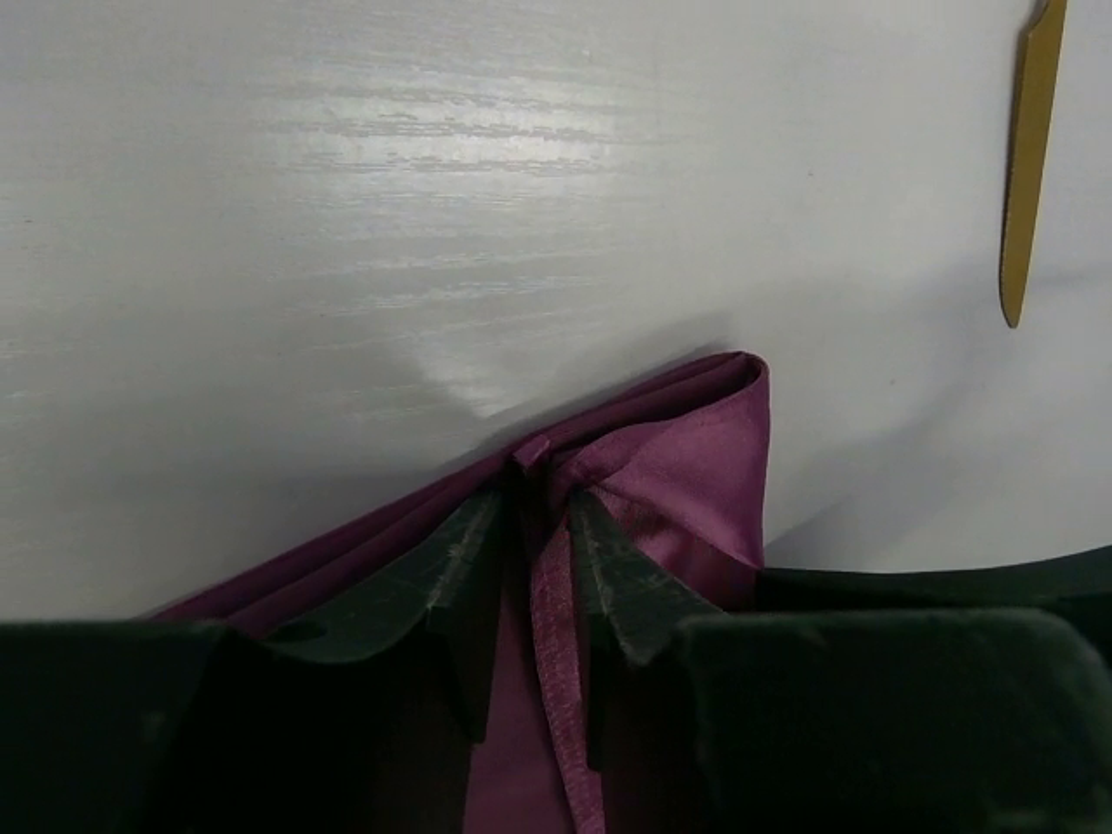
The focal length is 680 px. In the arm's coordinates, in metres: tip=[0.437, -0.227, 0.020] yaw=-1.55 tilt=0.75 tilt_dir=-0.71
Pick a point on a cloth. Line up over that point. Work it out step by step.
Cloth: at (673, 452)
Where the gripper would land: (534, 500)
Error right in the image ≈ 0.038 m
Error up in the image ≈ 0.003 m
Image right, in the arm's axes = (cos(yaw), sin(yaw)) = (cos(-1.55), sin(-1.55)) = (0.021, -1.000)
Image up, in the arm's axes = (-sin(yaw), cos(yaw)) = (1.000, 0.021)
Move = error right * image right + error up * image up = 0.038 * (0.021, -1.000) + 0.003 * (1.000, 0.021) = (0.004, -0.038) m
Target = tip + move = (0.437, -0.227) + (0.004, -0.038) = (0.441, -0.265) m
Distance to move = sqrt(0.004^2 + (-0.038)^2) = 0.038 m
Lined up to begin with (within 0.02 m)? 0.038 >= 0.02, so no
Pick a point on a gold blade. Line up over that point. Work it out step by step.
Gold blade: at (1039, 47)
Where the gripper would land: (534, 500)
Error right in the image ≈ 0.175 m
Error up in the image ≈ 0.102 m
Image right, in the arm's axes = (cos(yaw), sin(yaw)) = (cos(-1.55), sin(-1.55)) = (0.021, -1.000)
Image up, in the arm's axes = (-sin(yaw), cos(yaw)) = (1.000, 0.021)
Move = error right * image right + error up * image up = 0.175 * (0.021, -1.000) + 0.102 * (1.000, 0.021) = (0.106, -0.173) m
Target = tip + move = (0.437, -0.227) + (0.106, -0.173) = (0.543, -0.400) m
Distance to move = sqrt(0.106^2 + (-0.173)^2) = 0.203 m
Lined up to begin with (within 0.02 m)? 0.203 >= 0.02, so no
